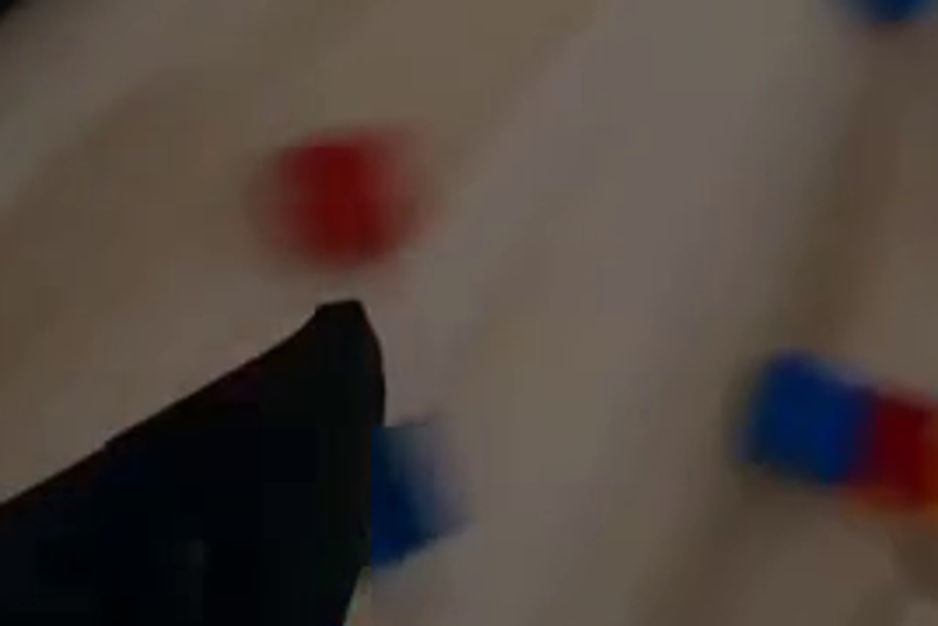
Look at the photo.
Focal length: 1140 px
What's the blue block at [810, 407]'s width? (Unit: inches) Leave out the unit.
1.4
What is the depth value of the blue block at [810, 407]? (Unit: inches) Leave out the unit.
14.1
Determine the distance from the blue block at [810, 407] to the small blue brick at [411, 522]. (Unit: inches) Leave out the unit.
5.3
